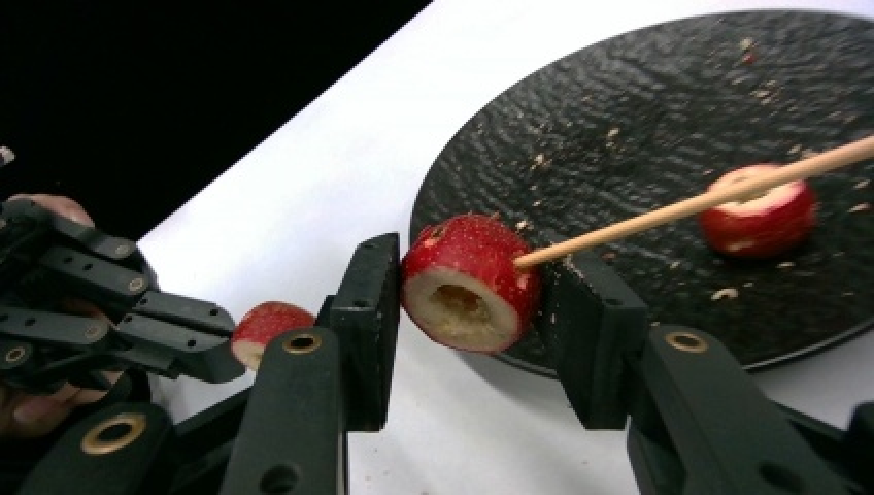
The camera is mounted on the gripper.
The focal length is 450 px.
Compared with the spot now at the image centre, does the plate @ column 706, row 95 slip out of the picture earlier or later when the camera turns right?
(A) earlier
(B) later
B
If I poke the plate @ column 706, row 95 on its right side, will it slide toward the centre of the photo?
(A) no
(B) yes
B
